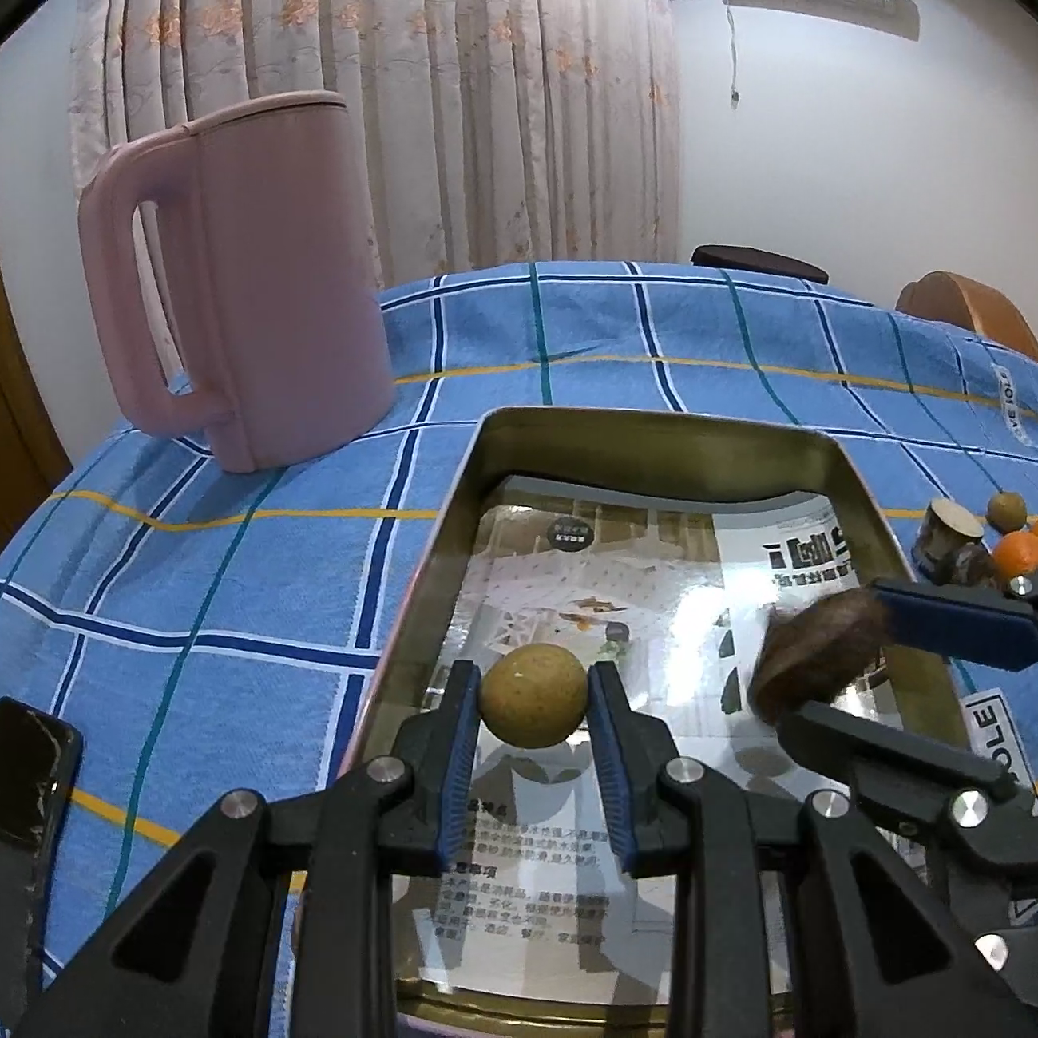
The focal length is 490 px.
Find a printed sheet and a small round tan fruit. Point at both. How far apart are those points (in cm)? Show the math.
Printed sheet: pixel (604, 608), depth ≈ 17.4 cm
Small round tan fruit: pixel (532, 695), depth ≈ 10.5 cm
Gap across the image ≈ 2.9 cm
Depth gap = 17.4 - 10.5 = 6.9 cm
Total distance = √(gap across the image² + depth gap²) = √(2.9² + 6.9²) = 7.5 cm
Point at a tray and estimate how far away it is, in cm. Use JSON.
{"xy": [856, 488], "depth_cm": 15.5}
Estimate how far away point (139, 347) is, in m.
0.156
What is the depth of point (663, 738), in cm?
8.8
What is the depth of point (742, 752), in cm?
12.9
